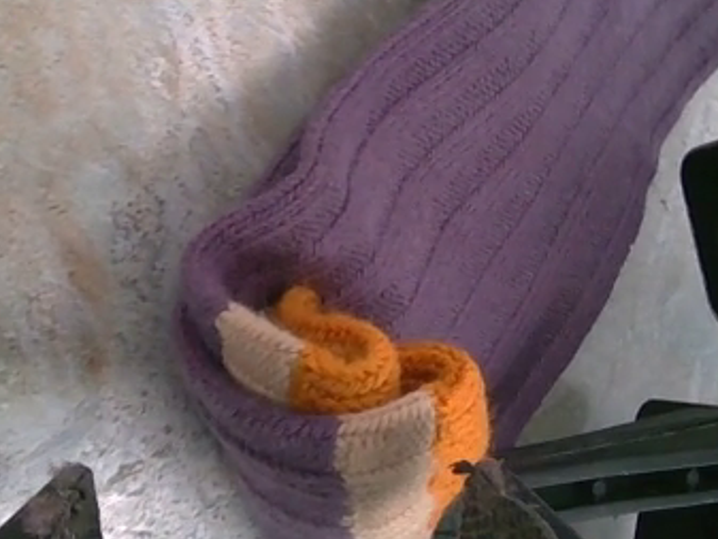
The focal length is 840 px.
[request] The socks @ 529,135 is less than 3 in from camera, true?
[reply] Nope.
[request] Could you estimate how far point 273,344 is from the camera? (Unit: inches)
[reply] 4.1 in.
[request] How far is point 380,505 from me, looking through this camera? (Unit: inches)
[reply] 4.3 in.
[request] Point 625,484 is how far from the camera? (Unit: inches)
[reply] 5.7 in.
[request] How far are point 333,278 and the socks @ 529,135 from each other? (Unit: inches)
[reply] 2.3 in.
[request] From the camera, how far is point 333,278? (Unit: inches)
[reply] 4.9 in.
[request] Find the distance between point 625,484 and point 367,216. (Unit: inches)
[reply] 2.5 in.
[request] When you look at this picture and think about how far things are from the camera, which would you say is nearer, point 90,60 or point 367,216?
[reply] Point 90,60.
